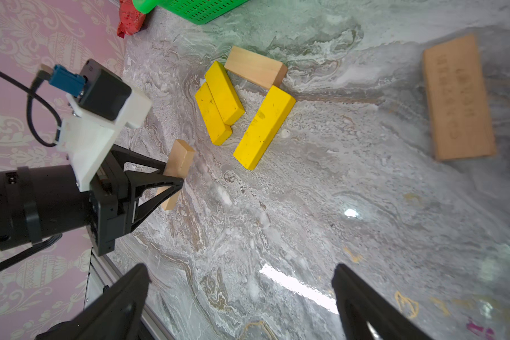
1. Which one is closer to the fingertips here, the longer-looking yellow block at (278, 103) or the wood block at (265, 71)?
The longer-looking yellow block.
2. how far is the slanted yellow block at (225, 97) away from the gripper tips
I need it in millimeters. Roughly is fine.
~217 mm.
3. how much distance between gripper fingers and the wooden stem block at (182, 152)
I need it in millimeters. Roughly is fine.
~176 mm.
